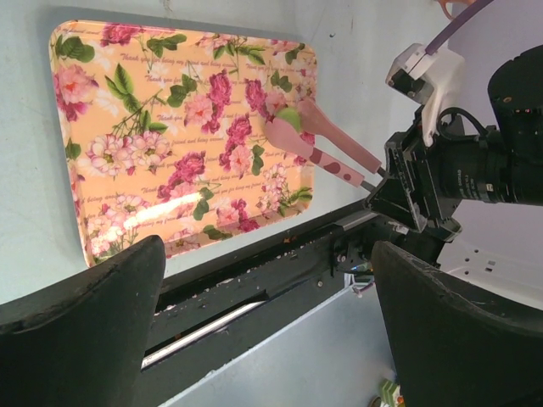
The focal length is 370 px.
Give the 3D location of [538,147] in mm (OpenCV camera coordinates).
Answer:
(171, -36, 233)

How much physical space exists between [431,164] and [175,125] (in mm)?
236

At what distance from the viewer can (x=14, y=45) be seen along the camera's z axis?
10.16 inches

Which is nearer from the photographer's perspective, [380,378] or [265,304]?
[265,304]

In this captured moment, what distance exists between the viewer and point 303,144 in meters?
0.432

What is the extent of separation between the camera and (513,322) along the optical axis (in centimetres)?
6.8

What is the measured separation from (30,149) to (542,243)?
0.855 metres

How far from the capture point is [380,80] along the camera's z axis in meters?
0.580

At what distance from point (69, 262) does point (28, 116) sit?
0.410 ft

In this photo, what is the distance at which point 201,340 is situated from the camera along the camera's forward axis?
434 millimetres

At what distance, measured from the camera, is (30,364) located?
0.216ft

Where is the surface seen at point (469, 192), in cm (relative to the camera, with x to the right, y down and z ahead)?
(16.5, -1.0, 30.2)

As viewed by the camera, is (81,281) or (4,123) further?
(4,123)

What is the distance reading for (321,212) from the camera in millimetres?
553

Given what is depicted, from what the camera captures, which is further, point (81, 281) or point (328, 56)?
point (328, 56)

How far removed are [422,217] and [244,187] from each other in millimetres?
196

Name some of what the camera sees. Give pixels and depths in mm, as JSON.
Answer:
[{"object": "tray", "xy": [129, 127], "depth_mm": 323}, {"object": "green macaron", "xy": [290, 119], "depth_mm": 438}]

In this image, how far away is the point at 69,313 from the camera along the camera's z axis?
0.258ft
